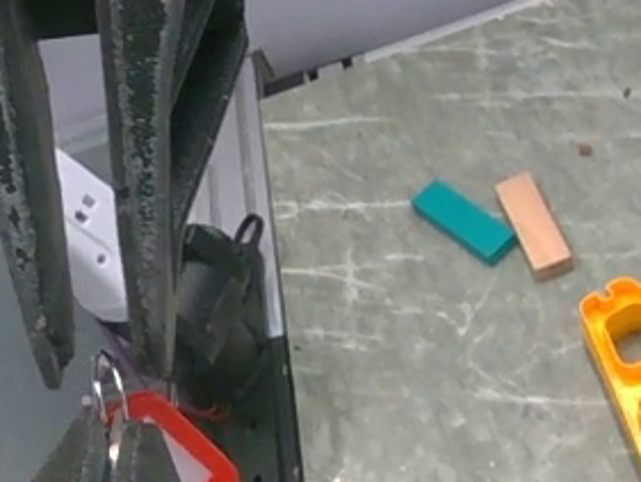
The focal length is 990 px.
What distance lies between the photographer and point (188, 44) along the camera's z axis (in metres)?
0.156

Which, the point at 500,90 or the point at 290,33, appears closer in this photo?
the point at 500,90

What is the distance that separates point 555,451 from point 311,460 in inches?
5.98

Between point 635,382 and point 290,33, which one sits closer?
point 635,382

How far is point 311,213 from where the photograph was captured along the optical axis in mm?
766

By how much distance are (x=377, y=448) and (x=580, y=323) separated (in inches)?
5.86

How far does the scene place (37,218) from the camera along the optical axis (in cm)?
13.8

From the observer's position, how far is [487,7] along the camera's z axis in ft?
2.811

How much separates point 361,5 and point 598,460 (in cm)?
41.4

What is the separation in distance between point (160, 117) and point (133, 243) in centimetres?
1.8

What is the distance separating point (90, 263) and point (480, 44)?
1.312 feet

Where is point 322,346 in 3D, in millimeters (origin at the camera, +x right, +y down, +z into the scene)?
(-1, 74, 700)

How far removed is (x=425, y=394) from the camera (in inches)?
25.88

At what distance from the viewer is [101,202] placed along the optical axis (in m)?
0.559

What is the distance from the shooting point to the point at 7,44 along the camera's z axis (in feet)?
0.439

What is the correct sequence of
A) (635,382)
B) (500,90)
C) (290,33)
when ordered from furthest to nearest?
(290,33) → (500,90) → (635,382)

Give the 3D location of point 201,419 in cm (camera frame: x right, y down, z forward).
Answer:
(-8.5, 12.6, 69.0)

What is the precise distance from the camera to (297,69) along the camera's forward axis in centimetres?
87.8

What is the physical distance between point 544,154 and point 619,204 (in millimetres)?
67

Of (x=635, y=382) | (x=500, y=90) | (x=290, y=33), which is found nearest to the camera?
(x=635, y=382)

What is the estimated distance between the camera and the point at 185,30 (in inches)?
6.24

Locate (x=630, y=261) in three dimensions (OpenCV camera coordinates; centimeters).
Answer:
(19.2, 1.4, 66.8)
